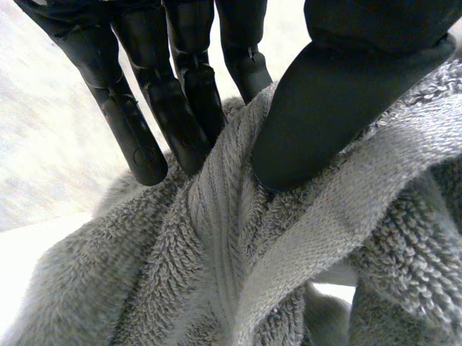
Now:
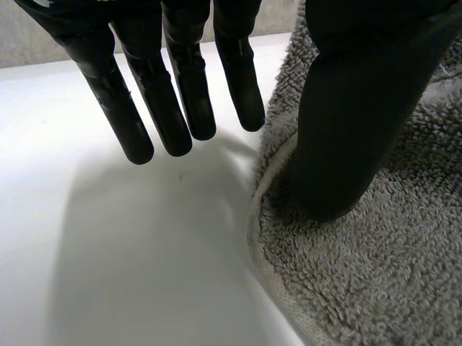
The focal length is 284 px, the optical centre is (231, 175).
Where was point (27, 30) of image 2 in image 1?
out of view
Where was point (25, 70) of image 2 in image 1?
out of view
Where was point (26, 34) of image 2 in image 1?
out of view
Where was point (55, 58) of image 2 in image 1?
out of view
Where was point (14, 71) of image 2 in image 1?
out of view
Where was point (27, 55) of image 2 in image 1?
out of view
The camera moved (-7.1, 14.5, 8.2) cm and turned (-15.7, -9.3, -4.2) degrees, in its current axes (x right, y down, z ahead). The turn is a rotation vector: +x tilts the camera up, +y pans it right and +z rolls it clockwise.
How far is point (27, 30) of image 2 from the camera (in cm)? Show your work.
Match in image 1: out of view, so can't triangulate
Estimated depth ≈ 49.9 cm
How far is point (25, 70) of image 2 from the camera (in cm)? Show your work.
Match in image 1: out of view, so can't triangulate
Estimated depth ≈ 49.1 cm
